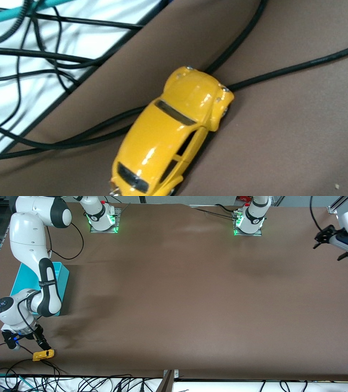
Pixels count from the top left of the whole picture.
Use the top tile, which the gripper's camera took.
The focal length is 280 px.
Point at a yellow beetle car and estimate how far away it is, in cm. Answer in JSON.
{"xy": [170, 139], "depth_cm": 17.3}
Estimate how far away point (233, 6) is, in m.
0.23
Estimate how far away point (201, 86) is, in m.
0.19
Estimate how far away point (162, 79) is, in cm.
22.7
